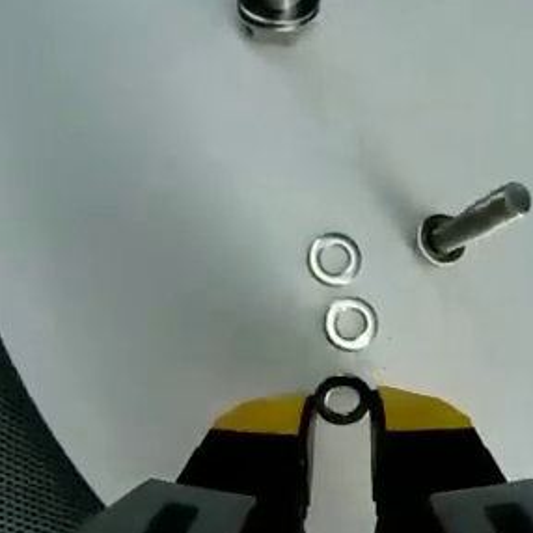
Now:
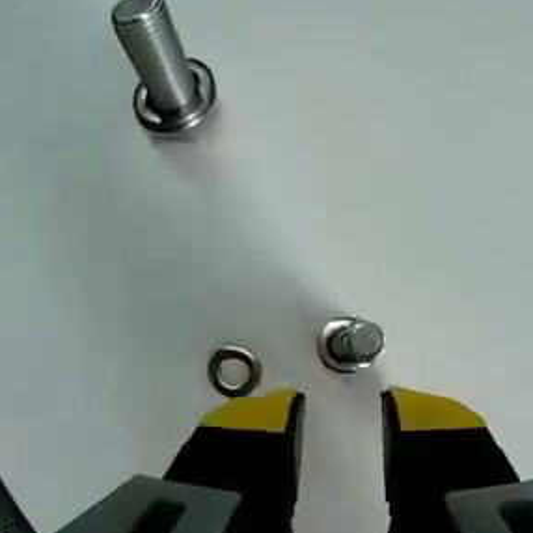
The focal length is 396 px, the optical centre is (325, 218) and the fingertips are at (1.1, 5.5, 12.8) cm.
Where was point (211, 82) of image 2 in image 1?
out of view
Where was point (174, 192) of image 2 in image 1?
[270, 93]
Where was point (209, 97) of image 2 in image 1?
[316, 8]
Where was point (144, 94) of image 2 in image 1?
out of view
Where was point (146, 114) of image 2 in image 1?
[249, 12]
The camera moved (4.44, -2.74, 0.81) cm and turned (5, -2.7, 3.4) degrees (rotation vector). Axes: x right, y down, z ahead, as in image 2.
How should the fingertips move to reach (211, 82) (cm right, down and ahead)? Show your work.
In image 1: out of view, so can't triangulate
Depth by eye ≈ 15.3 cm
Right of the camera ≈ -4.7 cm
Down from the camera ≈ -5.7 cm
Offset = (right, down, depth) - fingertips = (-4.7, -5.7, 15.3) - (1.1, 5.5, 12.8) = (-5.8, -11.2, 2.5) cm
Would the fingertips close on that exact spot? no
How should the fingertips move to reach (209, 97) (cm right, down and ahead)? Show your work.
In image 1: (316, 8)
Lens distortion: large, but it mostly cancels out here
Corrected for the turn = (316, 8) rotated by (-5, 2.7, -3.4) degrees = (324, 51)
Parallax in x = 324 - 209 = 115 px
Pixels from centre = 324 - 325 = -1 px
Depth = (focal length * move right - pixels from centre * move ahead) / parallax = (396 * 4.44 - (-1) * 0.81) / 115 = (1758.24 - (-0.81)) / 115 = 1759.05 / 115 = 15.3 cm
Right of the camera ≈ -4.8 cm
Down from the camera ≈ -5.0 cm
Offset = (right, down, depth) - fingertips = (-4.8, -5.0, 15.3) - (1.1, 5.5, 12.8) = (-5.9, -10.5, 2.5) cm
Would the fingertips close on that exact spot? no
